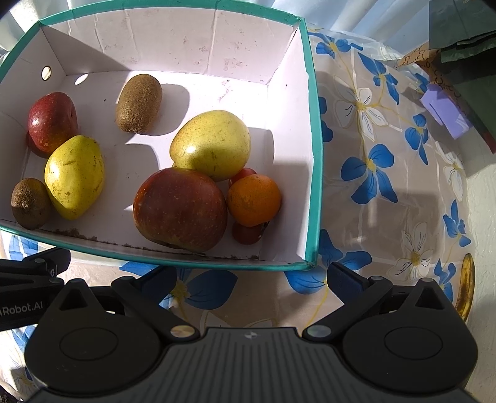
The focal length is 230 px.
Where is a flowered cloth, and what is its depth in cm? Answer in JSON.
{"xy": [395, 210], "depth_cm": 25.8}
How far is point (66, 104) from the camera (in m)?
0.146
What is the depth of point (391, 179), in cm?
26.6
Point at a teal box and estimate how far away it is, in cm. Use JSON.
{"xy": [240, 58], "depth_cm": 20.8}
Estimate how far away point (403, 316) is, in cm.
5.1
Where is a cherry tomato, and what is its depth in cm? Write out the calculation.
Location: (247, 171)
Edge pixels: (228, 181), (252, 169)
Span in the image = √((252 - 228)² + (181 - 169)²) = 27 px
Actual span ≈ 2.3 cm
Distance = focal length · actual span / span in the image = 230 · 2.3 / 27 = 19.6 cm
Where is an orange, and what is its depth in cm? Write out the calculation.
Location: (254, 197)
Edge pixels: (246, 176), (262, 223)
Span in the image = √((262 - 246)² + (223 - 176)²) = 50 px
Actual span ≈ 3.6 cm
Distance = focal length · actual span / span in the image = 230 · 3.6 / 50 = 16.6 cm
